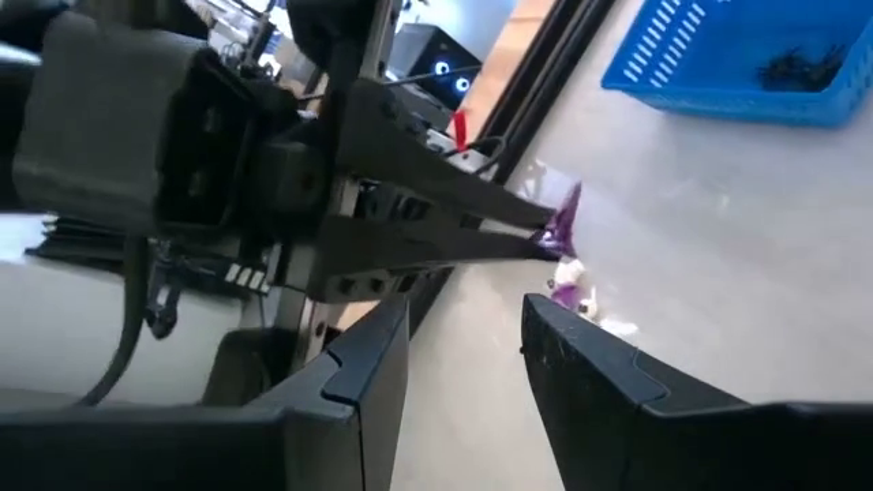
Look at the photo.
Laterally, the blue basket at pixel (699, 45) lies away from the gripper tips by 0.196 m to the right.
The small purple cone-shaped trinket at pixel (553, 237) is positioned to the gripper's right.
The blue basket at pixel (699, 45) lies ahead of the gripper tips, along the gripper axis, by 0.280 m.
